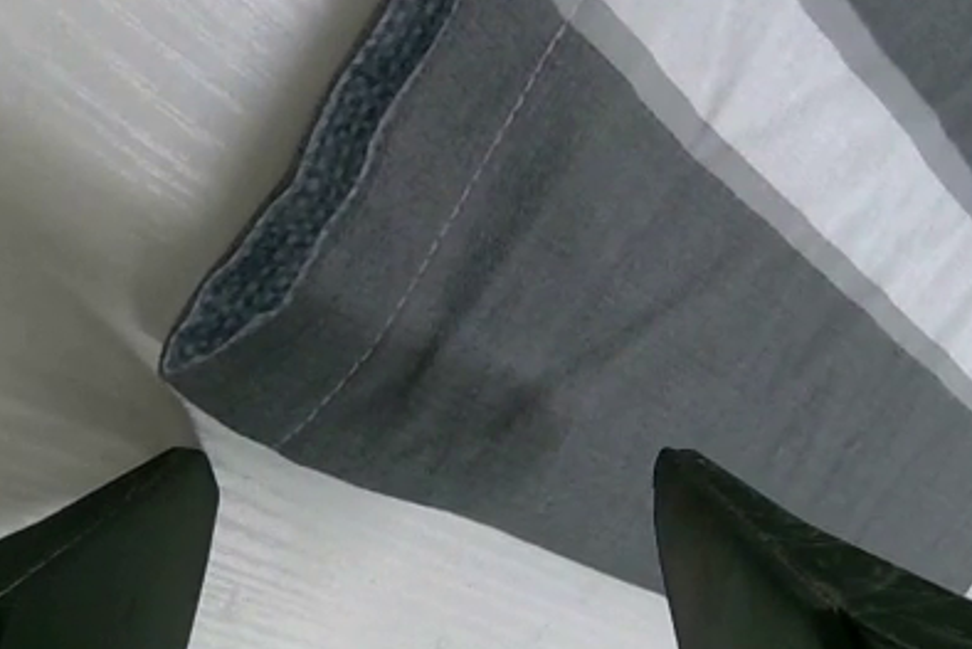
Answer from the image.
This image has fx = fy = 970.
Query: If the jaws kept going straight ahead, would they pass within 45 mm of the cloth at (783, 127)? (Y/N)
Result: N.
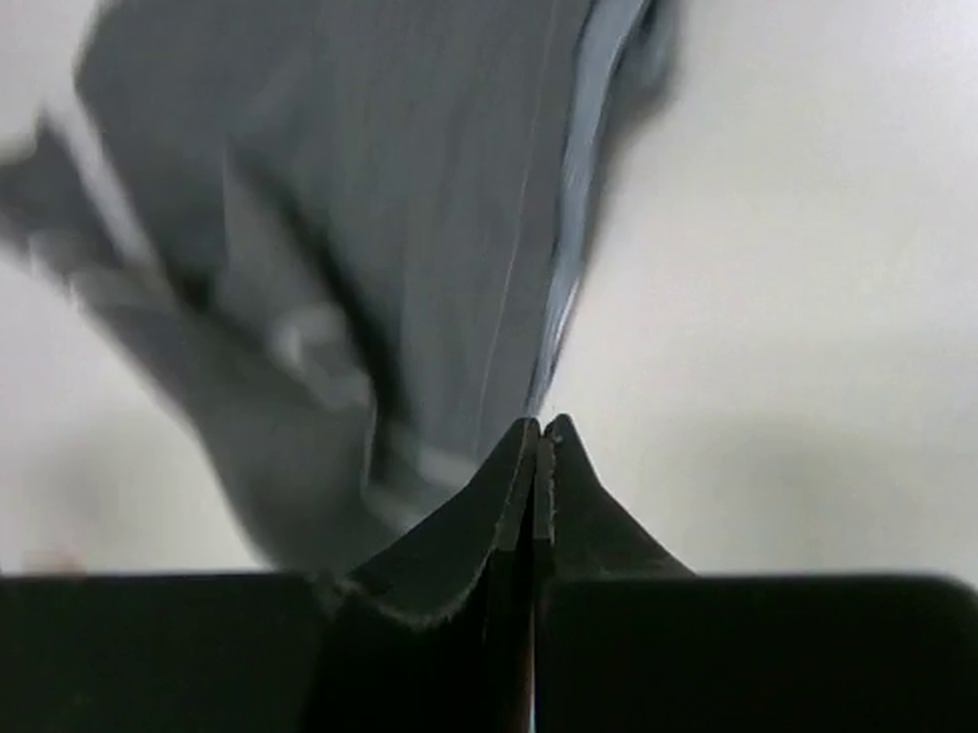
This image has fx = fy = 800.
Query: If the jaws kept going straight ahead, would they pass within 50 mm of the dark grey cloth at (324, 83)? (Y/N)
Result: N.
